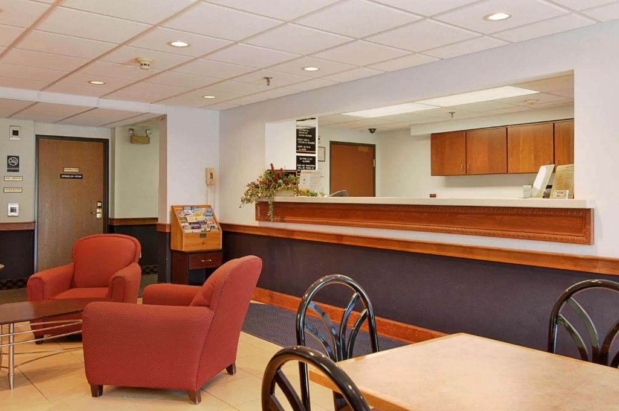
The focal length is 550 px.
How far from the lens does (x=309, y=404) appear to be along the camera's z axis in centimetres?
184

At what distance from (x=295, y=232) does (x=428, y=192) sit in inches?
130

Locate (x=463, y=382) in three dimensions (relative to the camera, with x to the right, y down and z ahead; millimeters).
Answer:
(466, 538, 1658)

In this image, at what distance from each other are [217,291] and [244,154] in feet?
12.4

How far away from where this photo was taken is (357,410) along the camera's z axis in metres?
1.19

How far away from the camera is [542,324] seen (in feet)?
13.1

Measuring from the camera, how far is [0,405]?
11.5ft

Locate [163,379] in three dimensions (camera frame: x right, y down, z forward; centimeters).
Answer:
(-94, 112, 353)

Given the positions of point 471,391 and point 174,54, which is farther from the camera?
point 174,54

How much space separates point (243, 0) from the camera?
3.33m

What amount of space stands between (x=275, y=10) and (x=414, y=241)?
94.2 inches

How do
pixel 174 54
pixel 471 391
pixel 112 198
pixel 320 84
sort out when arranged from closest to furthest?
pixel 471 391 < pixel 174 54 < pixel 320 84 < pixel 112 198

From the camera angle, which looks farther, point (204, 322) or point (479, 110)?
point (479, 110)

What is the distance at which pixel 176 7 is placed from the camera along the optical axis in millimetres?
3438

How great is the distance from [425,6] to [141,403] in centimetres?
311

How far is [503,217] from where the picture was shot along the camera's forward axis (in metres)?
4.20

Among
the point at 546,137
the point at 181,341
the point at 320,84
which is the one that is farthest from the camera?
the point at 546,137

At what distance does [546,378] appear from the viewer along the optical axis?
5.63 ft

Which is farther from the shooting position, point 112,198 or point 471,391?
point 112,198

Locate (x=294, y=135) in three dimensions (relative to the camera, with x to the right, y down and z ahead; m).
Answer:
(-0.19, -0.90, 7.03)

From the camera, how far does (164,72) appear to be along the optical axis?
17.1ft

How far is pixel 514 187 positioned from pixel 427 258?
11.2ft

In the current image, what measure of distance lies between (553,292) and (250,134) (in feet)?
13.9
